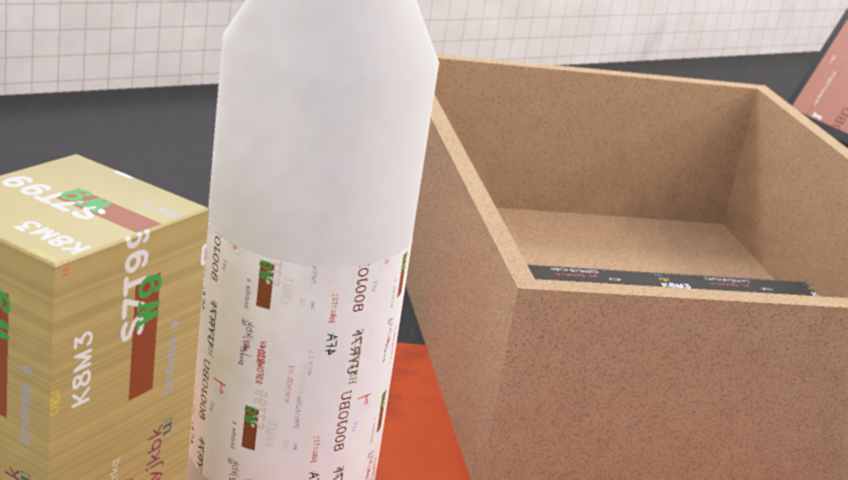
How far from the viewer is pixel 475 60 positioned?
3.180 feet

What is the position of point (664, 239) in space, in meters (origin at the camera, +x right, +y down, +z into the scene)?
(0.189, 0.000, 1.010)

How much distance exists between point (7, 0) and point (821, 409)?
2.449ft

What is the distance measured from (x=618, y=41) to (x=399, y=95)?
1053 millimetres

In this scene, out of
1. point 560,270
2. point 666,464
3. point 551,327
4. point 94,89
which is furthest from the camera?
point 94,89

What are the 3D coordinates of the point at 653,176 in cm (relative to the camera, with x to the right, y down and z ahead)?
(18.4, -5.1, 103.1)

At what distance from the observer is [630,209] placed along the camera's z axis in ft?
3.413

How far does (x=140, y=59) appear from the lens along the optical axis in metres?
1.165

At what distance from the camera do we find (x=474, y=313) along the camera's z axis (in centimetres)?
68.3

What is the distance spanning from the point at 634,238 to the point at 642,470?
1.195 ft

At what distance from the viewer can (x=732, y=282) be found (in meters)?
0.833

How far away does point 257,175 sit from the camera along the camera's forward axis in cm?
50.3

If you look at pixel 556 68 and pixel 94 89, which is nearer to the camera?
pixel 556 68

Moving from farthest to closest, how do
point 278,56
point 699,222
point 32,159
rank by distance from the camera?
point 699,222 > point 32,159 > point 278,56

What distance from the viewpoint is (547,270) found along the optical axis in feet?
2.650

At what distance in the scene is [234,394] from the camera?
1.781 feet

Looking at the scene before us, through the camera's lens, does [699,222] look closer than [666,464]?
No

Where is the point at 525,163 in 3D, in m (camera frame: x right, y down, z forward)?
(0.080, -0.060, 1.008)

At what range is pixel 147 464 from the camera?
49.5cm

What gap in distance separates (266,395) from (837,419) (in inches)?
12.29

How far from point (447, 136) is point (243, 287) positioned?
0.298 m

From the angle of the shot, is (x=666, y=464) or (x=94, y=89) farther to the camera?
(x=94, y=89)

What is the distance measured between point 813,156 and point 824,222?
2.05 inches
